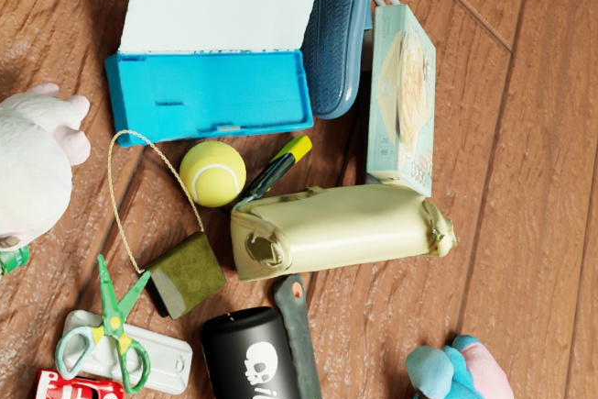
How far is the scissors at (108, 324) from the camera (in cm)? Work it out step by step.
Edge pixels: (100, 254), (133, 393)
Real size across the line of sight ≈ 12.4 cm
Size in the image = √((133 - 100)² + (393 - 254)²) = 143 px
Focal length ≈ 840 px
Depth = focal length · real size / size in the image = 840 · 12.4 / 143 = 72.8 cm
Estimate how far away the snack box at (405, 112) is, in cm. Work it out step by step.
Edge pixels: (406, 4), (396, 184)
Real size across the line of sight ≈ 20.9 cm
Size in the image = √((406 - 396)² + (184 - 4)²) = 180 px
Depth = focal length · real size / size in the image = 840 · 20.9 / 180 = 97.5 cm
